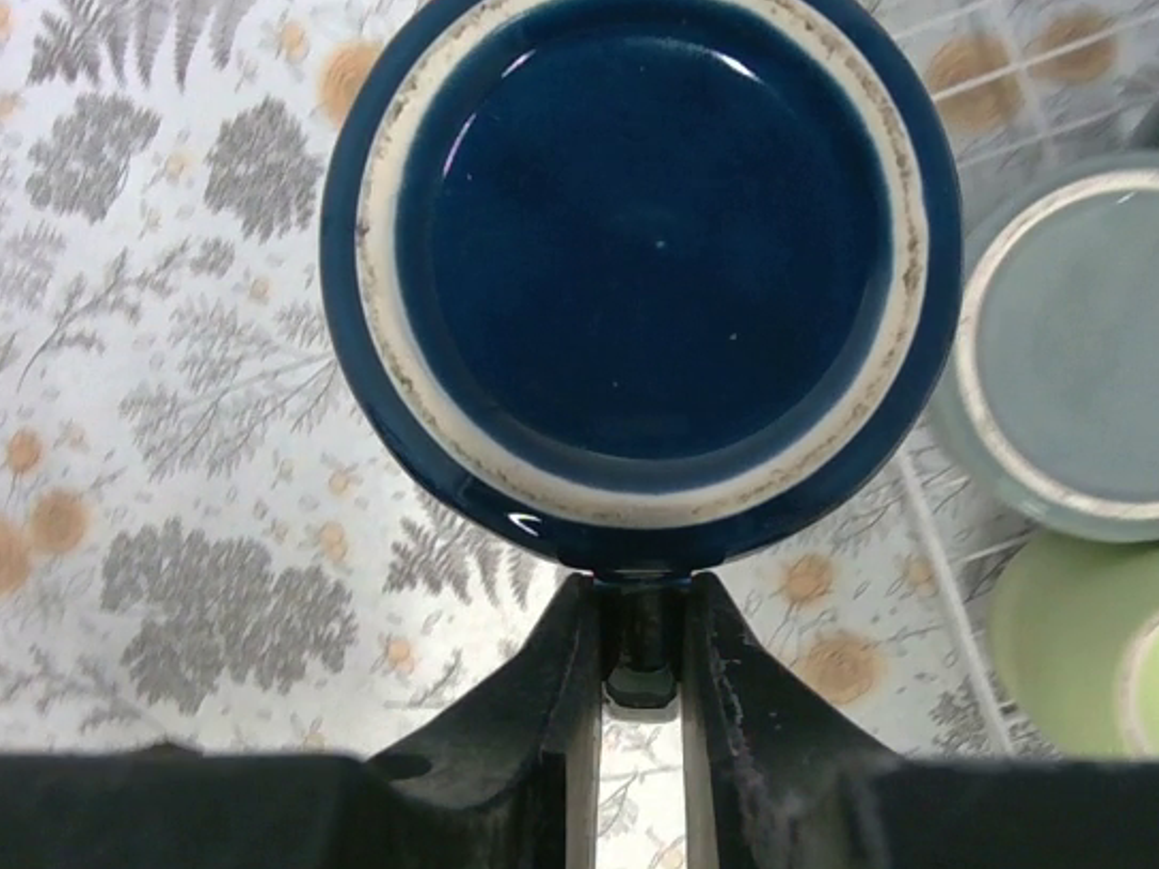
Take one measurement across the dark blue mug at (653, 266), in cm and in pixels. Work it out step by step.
True size ≈ 7.9 cm
Edges: (321, 266), (959, 266)
Apparent size = 959 - 321 = 638 px
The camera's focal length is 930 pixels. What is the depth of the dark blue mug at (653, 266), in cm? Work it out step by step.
Depth = focal length * true size / apparent size = 930 * 7.9 / 638 = 11.5 cm
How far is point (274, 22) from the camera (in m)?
0.416
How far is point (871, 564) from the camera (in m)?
0.377
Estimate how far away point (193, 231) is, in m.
0.424
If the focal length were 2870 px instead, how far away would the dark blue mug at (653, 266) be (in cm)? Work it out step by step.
Depth = focal length * true size / apparent size = 2870 * 7.9 / 638 = 35.5 cm
